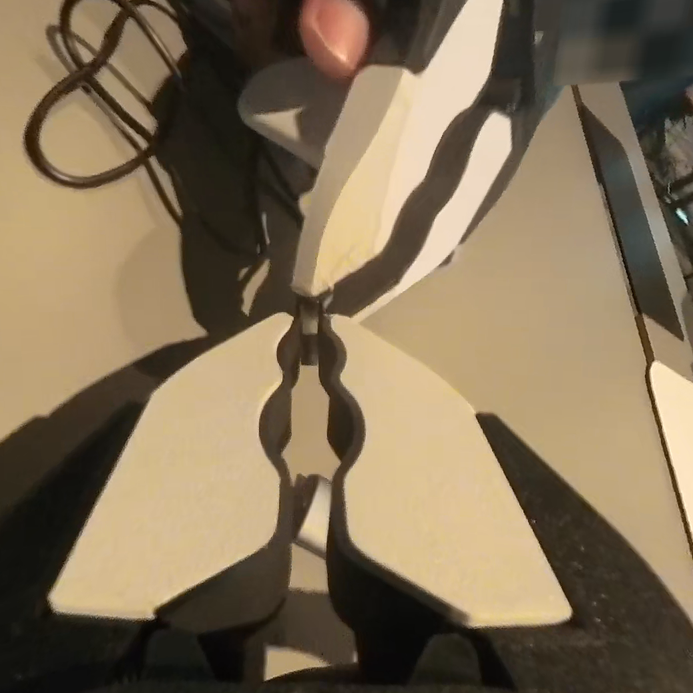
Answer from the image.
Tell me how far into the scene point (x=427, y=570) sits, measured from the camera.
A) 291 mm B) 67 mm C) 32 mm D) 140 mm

B) 67 mm

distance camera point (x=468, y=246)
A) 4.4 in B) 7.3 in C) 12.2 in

C) 12.2 in

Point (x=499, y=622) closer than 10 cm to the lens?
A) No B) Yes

B) Yes

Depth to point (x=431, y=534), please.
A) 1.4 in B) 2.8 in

B) 2.8 in

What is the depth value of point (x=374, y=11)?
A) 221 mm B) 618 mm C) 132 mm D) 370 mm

C) 132 mm

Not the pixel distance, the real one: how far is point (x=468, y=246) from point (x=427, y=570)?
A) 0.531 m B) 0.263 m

B) 0.263 m

